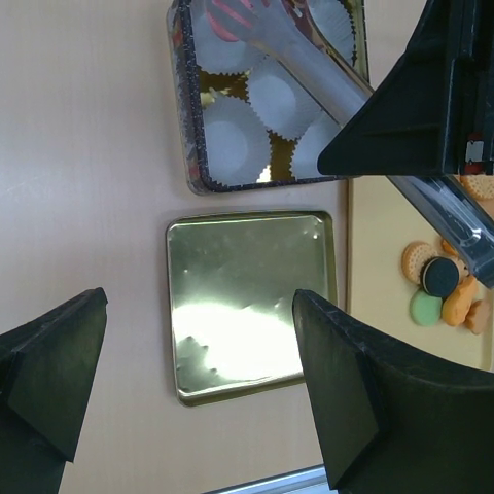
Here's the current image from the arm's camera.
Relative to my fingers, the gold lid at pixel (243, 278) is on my right.
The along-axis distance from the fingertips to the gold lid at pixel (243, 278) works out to 6 inches.
